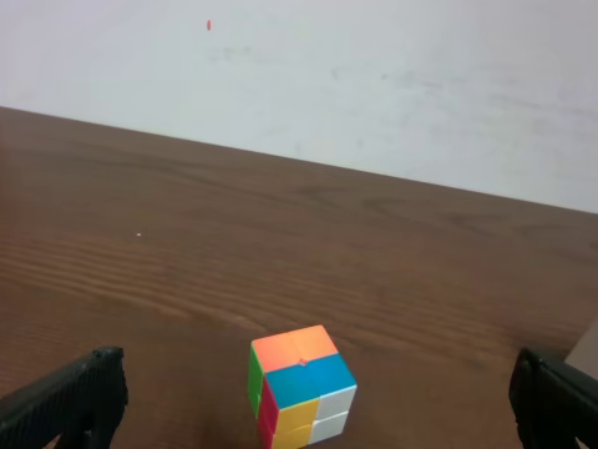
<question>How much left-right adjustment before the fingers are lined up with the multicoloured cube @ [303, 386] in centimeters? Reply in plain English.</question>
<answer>Close to 0.5 cm left.</answer>
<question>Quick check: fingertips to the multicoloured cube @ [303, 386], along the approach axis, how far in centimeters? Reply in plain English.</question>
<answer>Something like 9.1 cm.</answer>
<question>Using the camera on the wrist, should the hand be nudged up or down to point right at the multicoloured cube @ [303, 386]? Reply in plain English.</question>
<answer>Down, as the camera sees it.</answer>
